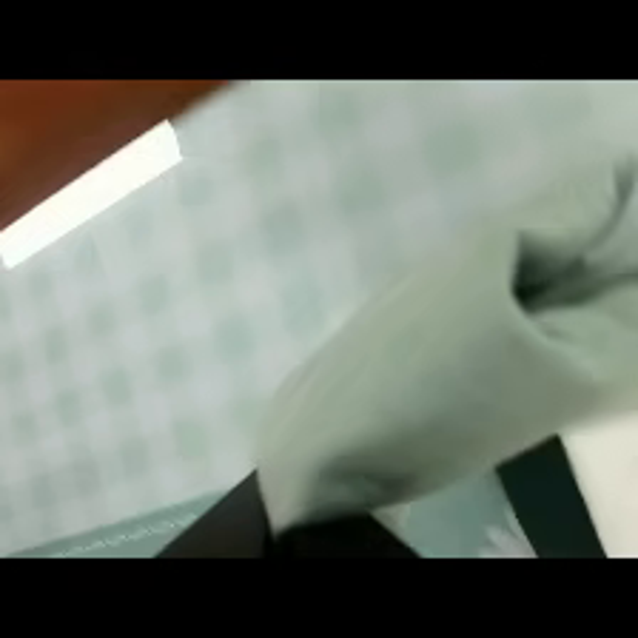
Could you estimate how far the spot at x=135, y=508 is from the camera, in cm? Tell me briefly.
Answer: Around 68.8 cm.
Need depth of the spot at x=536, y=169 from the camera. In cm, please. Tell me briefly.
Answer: About 49.2 cm from the camera.
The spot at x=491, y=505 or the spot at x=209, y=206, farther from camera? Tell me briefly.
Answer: The spot at x=209, y=206.
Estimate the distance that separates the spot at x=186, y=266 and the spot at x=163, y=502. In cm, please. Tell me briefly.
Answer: About 24.2 cm apart.
